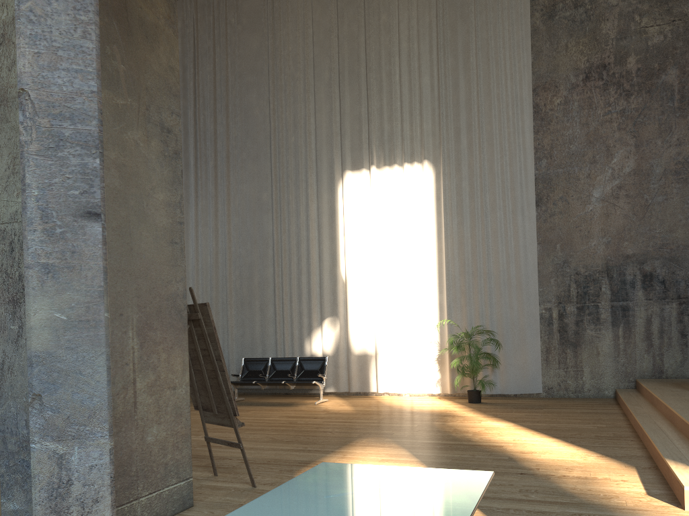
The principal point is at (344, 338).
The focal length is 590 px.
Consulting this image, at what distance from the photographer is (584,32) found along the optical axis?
10.2 m

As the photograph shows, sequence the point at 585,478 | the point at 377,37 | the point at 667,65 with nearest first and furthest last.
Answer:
the point at 585,478, the point at 667,65, the point at 377,37

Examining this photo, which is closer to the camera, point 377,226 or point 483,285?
point 483,285

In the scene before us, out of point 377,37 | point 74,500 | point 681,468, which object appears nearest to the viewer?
point 74,500

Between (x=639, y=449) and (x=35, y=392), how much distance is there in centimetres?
555

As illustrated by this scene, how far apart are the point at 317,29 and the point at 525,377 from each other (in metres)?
7.90

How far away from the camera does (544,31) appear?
10.4 meters

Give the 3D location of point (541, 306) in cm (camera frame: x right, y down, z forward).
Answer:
(351, -55, 1052)

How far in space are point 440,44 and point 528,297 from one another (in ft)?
16.2

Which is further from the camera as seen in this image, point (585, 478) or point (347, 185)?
point (347, 185)

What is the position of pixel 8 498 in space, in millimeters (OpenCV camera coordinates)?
(-2044, 977, 3596)

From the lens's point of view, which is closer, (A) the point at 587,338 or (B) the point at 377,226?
(A) the point at 587,338

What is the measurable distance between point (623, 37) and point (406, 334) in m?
6.25

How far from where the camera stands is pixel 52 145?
2.51 meters

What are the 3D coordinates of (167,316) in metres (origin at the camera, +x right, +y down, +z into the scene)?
(-1.25, -0.15, 4.19)

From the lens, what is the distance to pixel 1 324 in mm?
3588

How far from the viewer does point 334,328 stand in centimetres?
1177

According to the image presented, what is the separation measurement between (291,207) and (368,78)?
289 centimetres

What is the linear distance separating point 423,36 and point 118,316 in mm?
9548

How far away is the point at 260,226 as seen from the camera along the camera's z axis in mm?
12322

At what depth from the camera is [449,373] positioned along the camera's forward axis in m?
10.9

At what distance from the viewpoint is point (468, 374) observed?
9929mm

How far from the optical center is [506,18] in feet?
34.4
